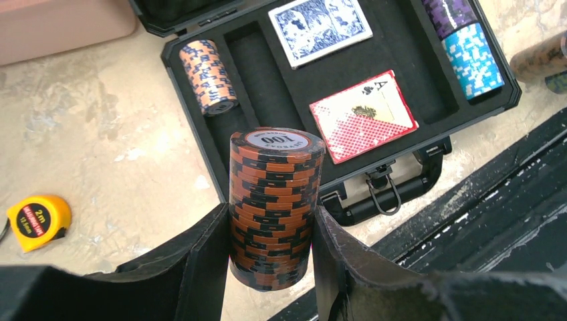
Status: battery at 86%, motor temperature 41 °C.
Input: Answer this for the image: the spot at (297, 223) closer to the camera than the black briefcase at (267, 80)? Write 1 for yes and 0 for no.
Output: 1
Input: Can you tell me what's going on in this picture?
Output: A black gripper is holding a stack of orange and black poker chips above an open black case with playing cards and more chips in it.
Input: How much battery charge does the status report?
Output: The battery is at 86%.
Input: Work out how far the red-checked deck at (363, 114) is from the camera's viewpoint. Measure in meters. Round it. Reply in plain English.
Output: About 0.29 m.
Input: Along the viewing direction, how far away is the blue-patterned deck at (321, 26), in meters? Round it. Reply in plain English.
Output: That's 0.29 m.
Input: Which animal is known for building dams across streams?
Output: The beaver.
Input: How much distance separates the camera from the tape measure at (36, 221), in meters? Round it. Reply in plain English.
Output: Maybe 0.33 m.
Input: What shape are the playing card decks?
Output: The decks are rectangular.
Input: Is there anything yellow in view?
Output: Yes, there is.
